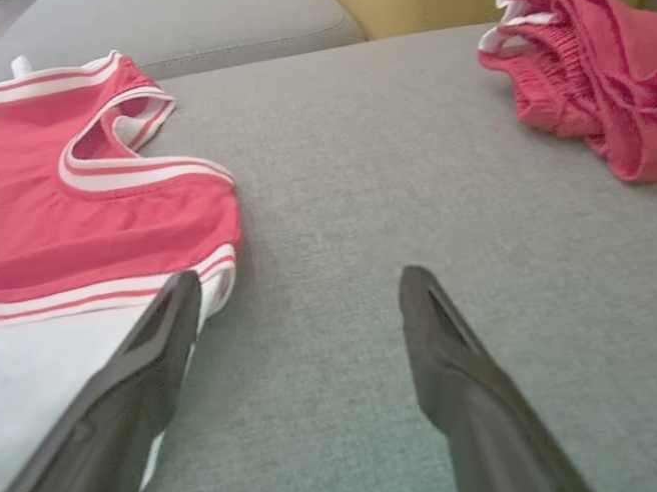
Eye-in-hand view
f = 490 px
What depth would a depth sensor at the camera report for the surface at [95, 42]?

The surface at [95, 42] appears at a camera distance of 0.610 metres.

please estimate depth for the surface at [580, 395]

The estimated depth of the surface at [580, 395] from the camera is 0.164 metres.

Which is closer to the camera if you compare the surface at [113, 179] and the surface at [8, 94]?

Of the surface at [113, 179] and the surface at [8, 94], nearest the camera position is the surface at [113, 179].

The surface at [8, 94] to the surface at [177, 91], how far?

Measured point to point, the surface at [8, 94] and the surface at [177, 91] are 0.118 metres apart.

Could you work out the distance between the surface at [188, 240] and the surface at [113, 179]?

The distance separating the surface at [188, 240] and the surface at [113, 179] is roughly 0.064 metres.

